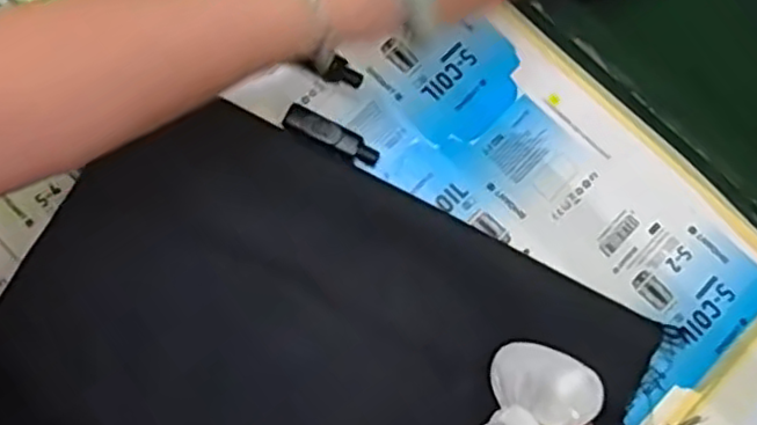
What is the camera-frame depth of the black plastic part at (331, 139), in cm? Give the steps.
Edge pixels: (286, 113), (378, 159)
Actual size across the view ≈ 5.8 cm
Apparent size = sqrt((378 - 286)^2 + (159 - 113)^2) = 103 px
Focal length ≈ 750 px
Distance from the camera = focal length * actual size / apparent size = 750 * 5.8 / 103 = 42.2 cm
